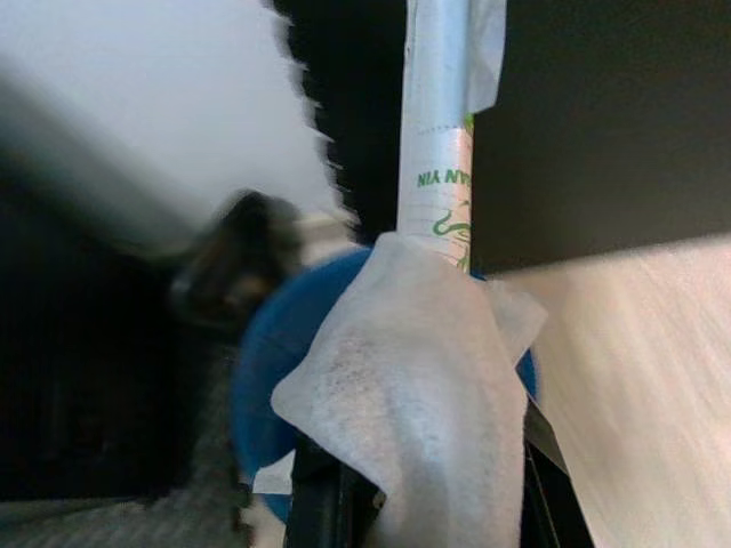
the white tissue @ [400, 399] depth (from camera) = 6.7 cm
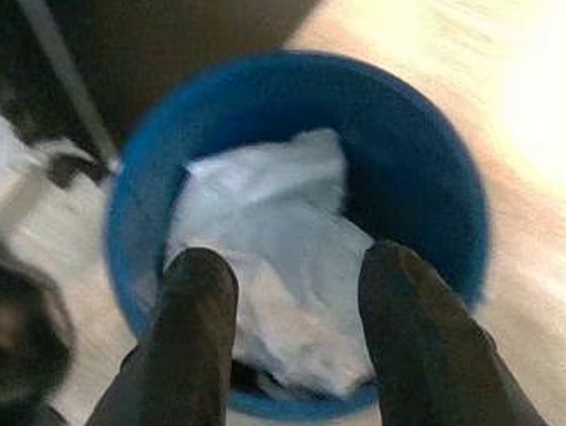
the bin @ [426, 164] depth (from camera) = 61.9 cm
